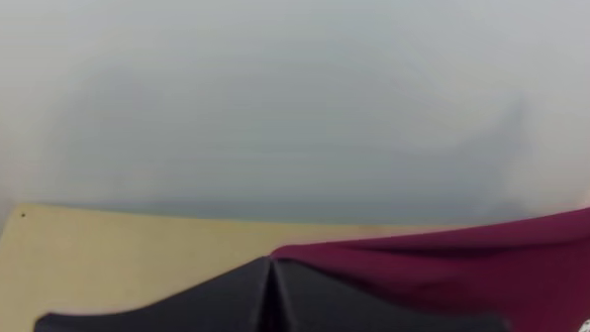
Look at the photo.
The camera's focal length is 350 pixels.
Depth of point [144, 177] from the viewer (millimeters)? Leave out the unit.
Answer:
467
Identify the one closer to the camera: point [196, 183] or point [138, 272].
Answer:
point [138, 272]
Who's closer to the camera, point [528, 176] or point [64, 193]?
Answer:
point [64, 193]
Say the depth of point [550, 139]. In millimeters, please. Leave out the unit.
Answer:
633
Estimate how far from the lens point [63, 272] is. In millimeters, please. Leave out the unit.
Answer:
370
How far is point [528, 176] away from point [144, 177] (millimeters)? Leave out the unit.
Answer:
799
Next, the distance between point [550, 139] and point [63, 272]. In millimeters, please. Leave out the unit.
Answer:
944
